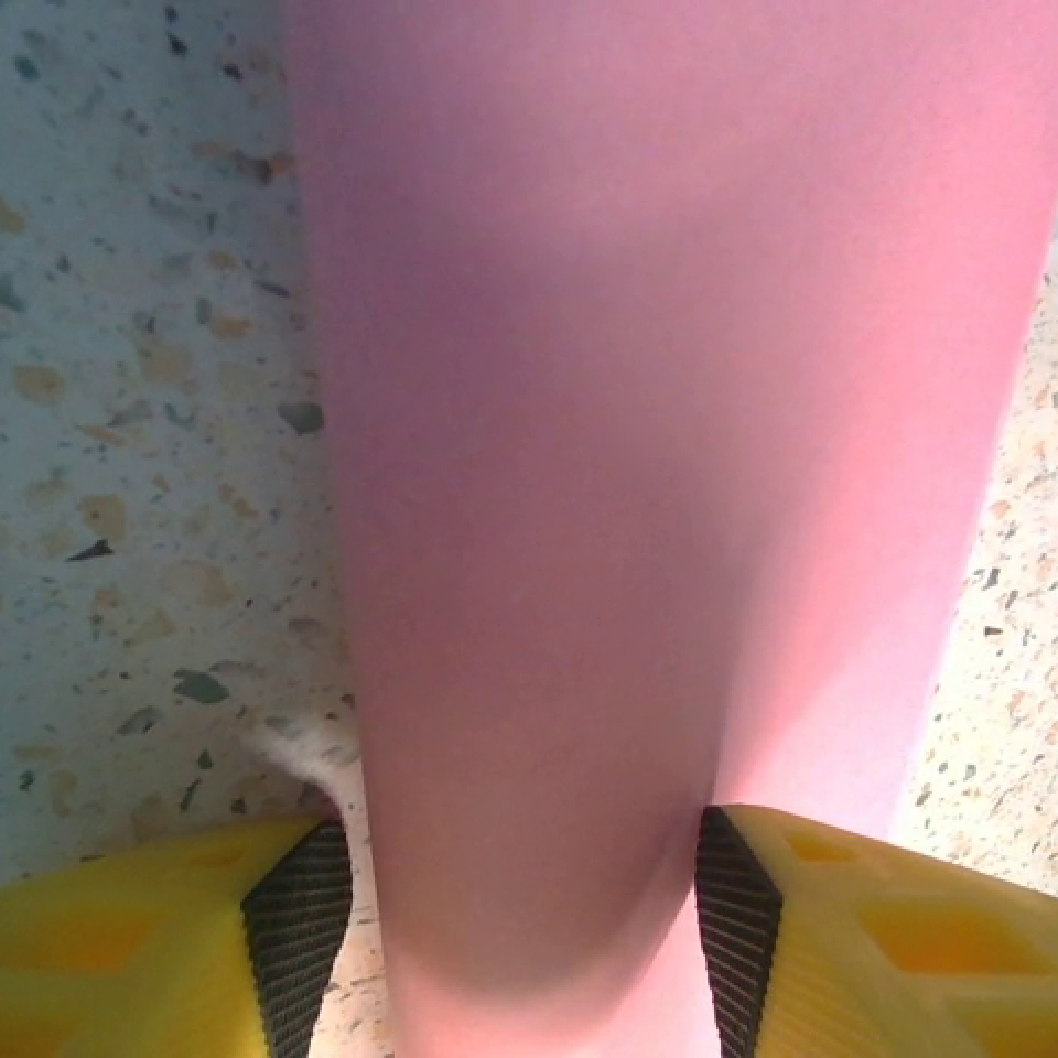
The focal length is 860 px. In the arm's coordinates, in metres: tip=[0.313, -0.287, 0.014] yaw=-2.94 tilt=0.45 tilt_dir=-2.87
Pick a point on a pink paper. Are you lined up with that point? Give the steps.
Pink paper: pixel (677, 397)
Going straight down, the gripper lands at: (507, 836)
Error right in the picture ≈ 0.018 m
Error up in the picture ≈ 0.047 m
Picture right, in the arm's axes = (cos(yaw), sin(yaw)) = (cos(-2.94), sin(-2.94)) = (-0.980, -0.200)
Picture up, in the arm's axes = (-sin(yaw), cos(yaw)) = (0.200, -0.980)
Move = error right × picture right + error up × picture up = 0.018 × (-0.980, -0.200) + 0.047 × (0.200, -0.980) = (-0.008, -0.050) m
Goal = tip + move = (0.313, -0.287) + (-0.008, -0.050) = (0.305, -0.337) m
Length of the move = √((-0.008)² + (-0.050)²) = 0.051 m
Lined up (within 0.02 m)? 0.051 ≥ 0.02, so no
